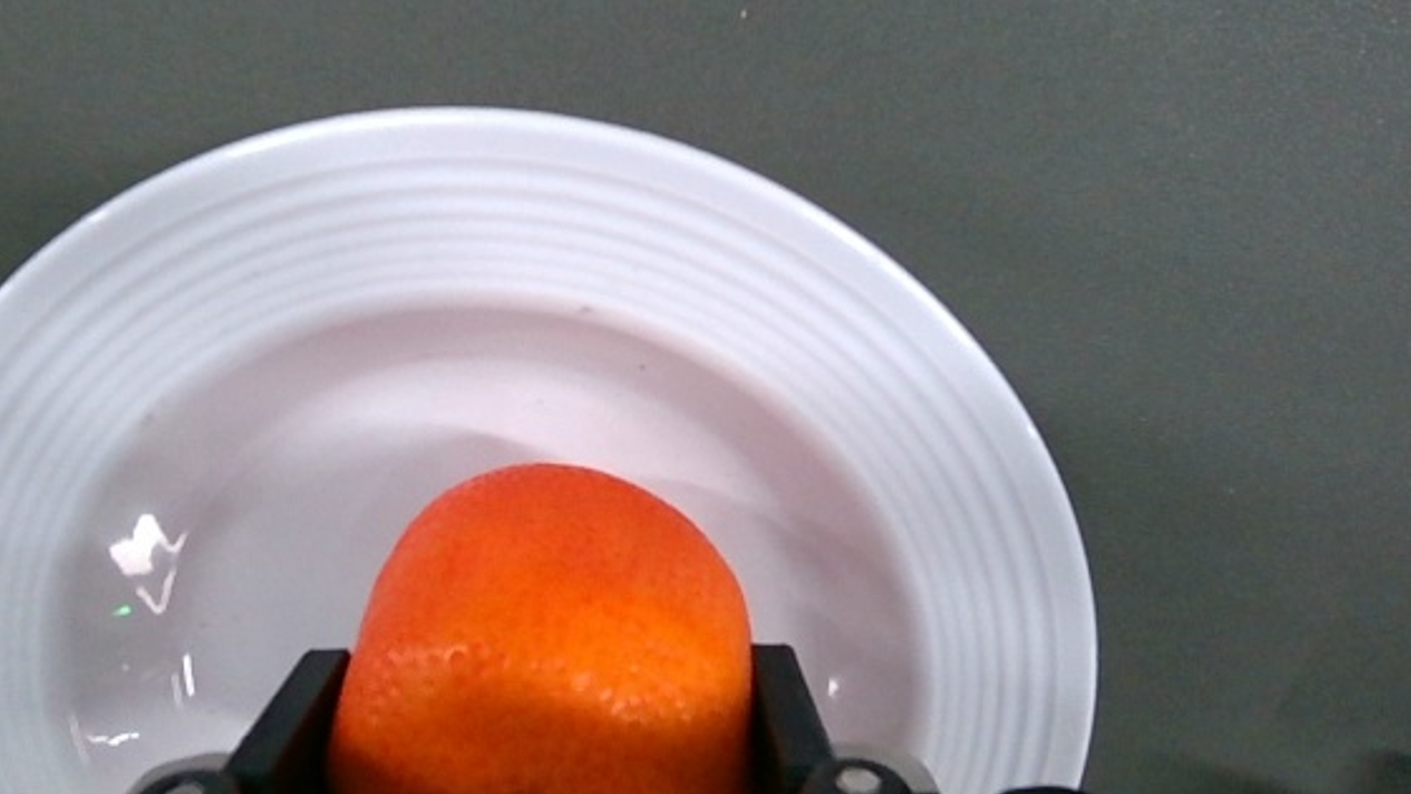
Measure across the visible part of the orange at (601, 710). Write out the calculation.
Physical size: about 5.6 cm
Opposite edges: (338, 710), (749, 710)
Size in pixels = 749 - 338 = 411 px
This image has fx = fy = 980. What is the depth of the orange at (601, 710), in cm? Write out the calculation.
Depth = focal length * physical size / size in pixels = 980 * 5.6 / 411 = 13.4 cm
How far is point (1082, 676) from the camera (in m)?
0.189
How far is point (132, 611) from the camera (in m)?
0.191
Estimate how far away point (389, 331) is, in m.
0.178
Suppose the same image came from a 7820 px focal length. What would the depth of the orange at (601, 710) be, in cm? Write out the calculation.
Depth = focal length * physical size / size in pixels = 7820 * 5.6 / 411 = 106.5 cm
